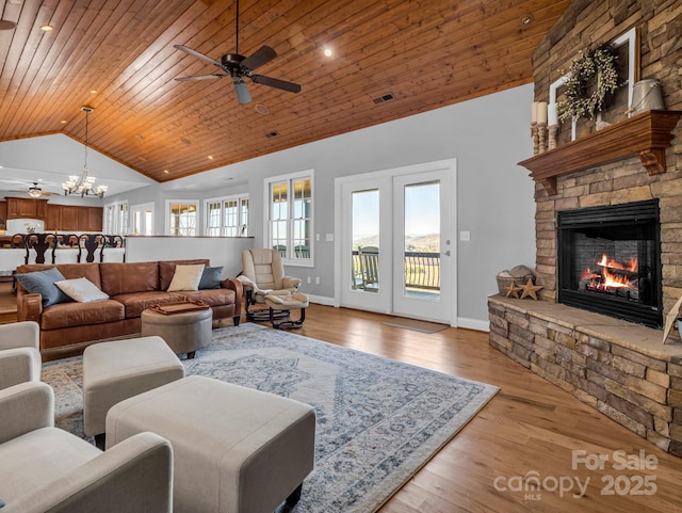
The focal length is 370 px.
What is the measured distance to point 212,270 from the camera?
497 centimetres

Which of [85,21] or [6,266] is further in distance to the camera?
[6,266]

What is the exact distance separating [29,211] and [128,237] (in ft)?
26.9

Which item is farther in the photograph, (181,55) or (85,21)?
(181,55)

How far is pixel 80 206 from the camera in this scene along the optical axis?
13.0 m

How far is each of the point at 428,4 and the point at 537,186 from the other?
2.10 m

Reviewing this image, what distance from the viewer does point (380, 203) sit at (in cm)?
564

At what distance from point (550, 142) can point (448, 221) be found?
165 cm

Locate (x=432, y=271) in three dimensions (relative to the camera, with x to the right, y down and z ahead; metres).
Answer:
(1.26, 0.21, 5.08)

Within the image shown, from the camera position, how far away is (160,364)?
2.20 metres

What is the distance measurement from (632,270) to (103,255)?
23.4 ft

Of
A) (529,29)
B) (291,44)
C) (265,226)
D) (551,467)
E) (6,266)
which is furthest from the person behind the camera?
(265,226)

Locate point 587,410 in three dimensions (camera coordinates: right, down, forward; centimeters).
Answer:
(168, 104, 249)

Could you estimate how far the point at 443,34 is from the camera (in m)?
3.82

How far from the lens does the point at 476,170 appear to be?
4562mm

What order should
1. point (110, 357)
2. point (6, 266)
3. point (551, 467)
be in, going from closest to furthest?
point (551, 467)
point (110, 357)
point (6, 266)

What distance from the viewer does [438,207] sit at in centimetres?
500

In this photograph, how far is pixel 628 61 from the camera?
2.76 meters

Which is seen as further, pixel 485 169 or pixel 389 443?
pixel 485 169

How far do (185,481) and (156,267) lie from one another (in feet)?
13.1

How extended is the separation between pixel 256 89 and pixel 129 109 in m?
3.01

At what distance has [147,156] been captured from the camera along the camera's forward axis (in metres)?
8.88

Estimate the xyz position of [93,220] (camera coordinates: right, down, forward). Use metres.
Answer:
(-9.07, -1.33, 13.41)
